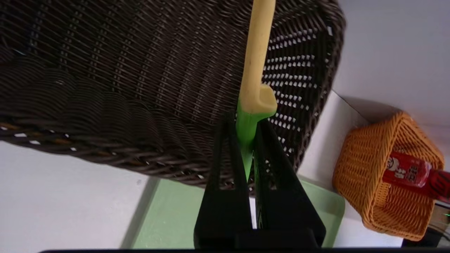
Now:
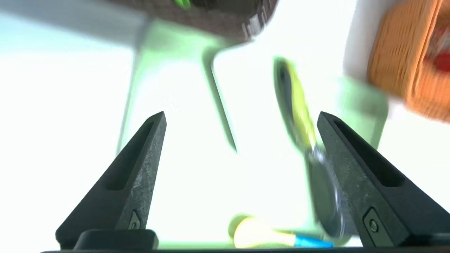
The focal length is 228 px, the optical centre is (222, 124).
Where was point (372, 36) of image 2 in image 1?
[339, 148]
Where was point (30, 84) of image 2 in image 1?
[40, 197]
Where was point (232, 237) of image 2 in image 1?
out of view
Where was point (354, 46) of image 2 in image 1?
[326, 156]
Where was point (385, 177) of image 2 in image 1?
on the gripper
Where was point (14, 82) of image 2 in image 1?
[23, 195]
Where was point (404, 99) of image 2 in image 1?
[363, 216]
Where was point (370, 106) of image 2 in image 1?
[332, 207]
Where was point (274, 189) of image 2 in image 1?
out of view
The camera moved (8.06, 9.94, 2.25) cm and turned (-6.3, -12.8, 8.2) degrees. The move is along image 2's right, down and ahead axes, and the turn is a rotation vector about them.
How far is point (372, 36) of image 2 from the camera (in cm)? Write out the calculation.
Same point in image 1: (339, 148)
Lens distortion: small
With the camera's turn undone = (339, 148) rotated by (6.3, 12.8, -8.2) degrees = (413, 101)
Shift in y = 101 - 36 = 65 px
Pixels from centre = 101 - 124 = -23 px
Depth = (focal length * move down - pixels from centre * move ahead) / shift = (228 * 9.94 - (-23) * 2.25) / 65 = (2266.32 - (-51.75)) / 65 = 2318.07 / 65 = 35.7 cm
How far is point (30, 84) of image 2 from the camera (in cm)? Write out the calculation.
Same point in image 1: (40, 197)
Lens distortion: small
With the camera's turn undone = (40, 197) rotated by (6.3, 12.8, -8.2) degrees = (124, 181)
Shift in y = 181 - 84 = 97 px
Pixels from centre = 181 - 124 = 57 px
Depth = (focal length * move down - pixels from centre * move ahead) / shift = (228 * 9.94 - 57 * 2.25) / 97 = (2266.32 - 128.25) / 97 = 2138.07 / 97 = 22.0 cm
